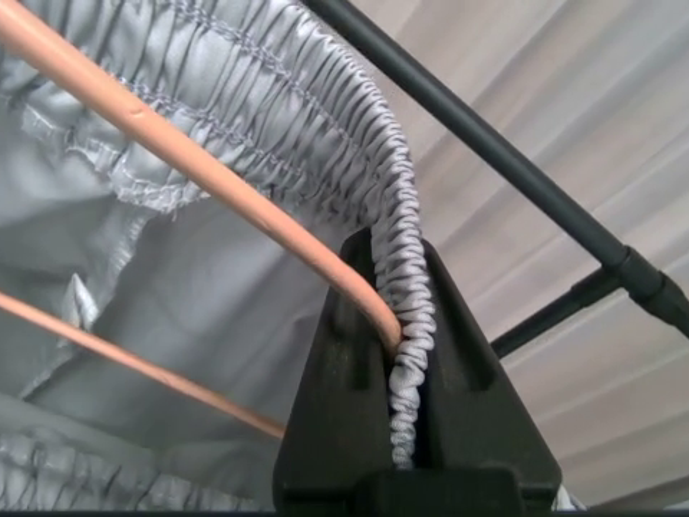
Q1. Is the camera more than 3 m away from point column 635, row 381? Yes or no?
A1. No.

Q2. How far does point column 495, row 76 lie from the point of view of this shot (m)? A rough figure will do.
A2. Approx. 0.96 m.

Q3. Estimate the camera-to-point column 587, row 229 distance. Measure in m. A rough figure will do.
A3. Approx. 0.41 m.

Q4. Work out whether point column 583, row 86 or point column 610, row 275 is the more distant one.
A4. Point column 583, row 86.

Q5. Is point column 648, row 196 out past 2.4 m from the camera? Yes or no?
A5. No.

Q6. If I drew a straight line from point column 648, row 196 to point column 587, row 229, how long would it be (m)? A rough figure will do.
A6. Approx. 0.76 m.

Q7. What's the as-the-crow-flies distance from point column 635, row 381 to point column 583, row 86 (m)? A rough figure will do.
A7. Approx. 0.85 m.

